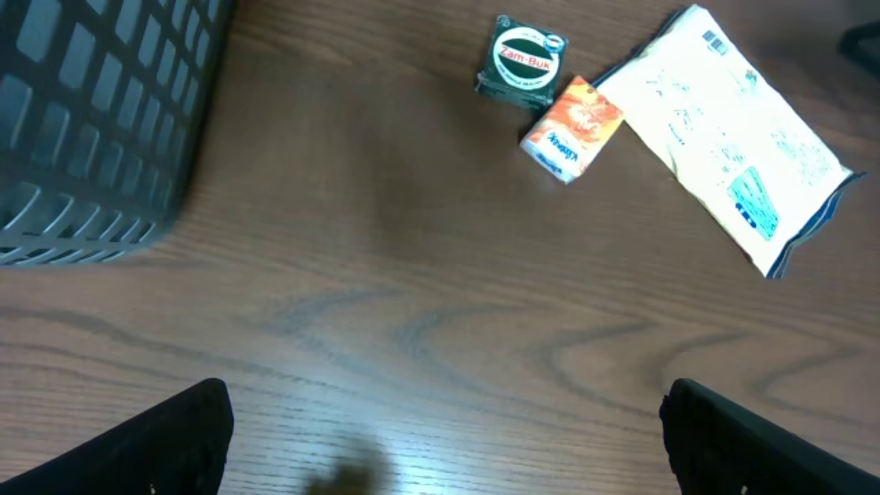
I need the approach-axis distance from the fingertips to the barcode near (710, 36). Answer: Around 34.4 centimeters to go.
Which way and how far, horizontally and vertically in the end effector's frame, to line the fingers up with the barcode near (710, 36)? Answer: It's 22.5 centimeters right and 6.9 centimeters up in the gripper's frame.
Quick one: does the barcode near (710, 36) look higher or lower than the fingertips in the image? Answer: The barcode near (710, 36) is higher in the image.
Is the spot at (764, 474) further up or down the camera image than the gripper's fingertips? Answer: In the camera image, the spot at (764, 474) appears further down.
